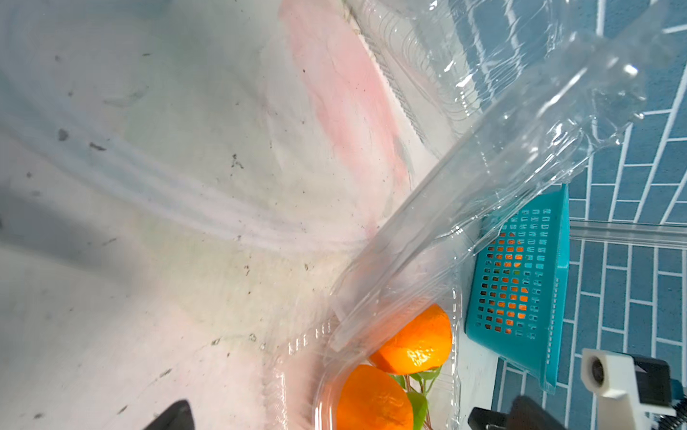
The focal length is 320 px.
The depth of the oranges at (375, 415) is 7.0 in.
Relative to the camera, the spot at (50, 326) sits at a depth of 4.1 in.
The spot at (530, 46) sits 15.3 in from the camera.
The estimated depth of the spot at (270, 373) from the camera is 7.0 in.
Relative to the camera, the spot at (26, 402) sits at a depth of 4.0 in.
